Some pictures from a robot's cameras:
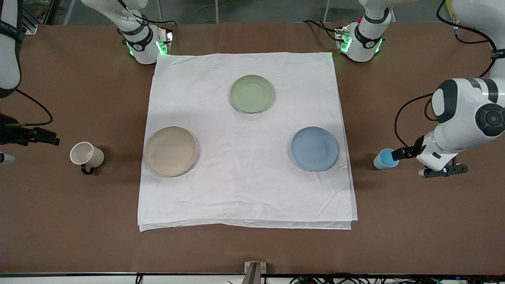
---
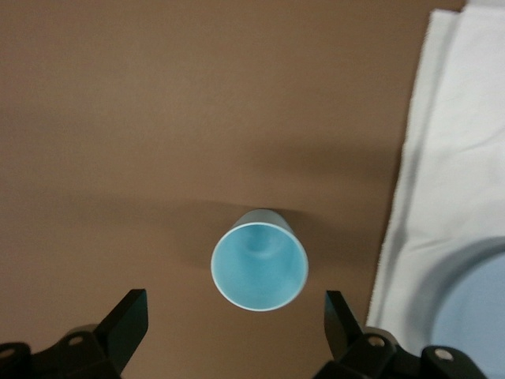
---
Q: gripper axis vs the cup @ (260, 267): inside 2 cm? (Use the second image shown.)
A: Nope
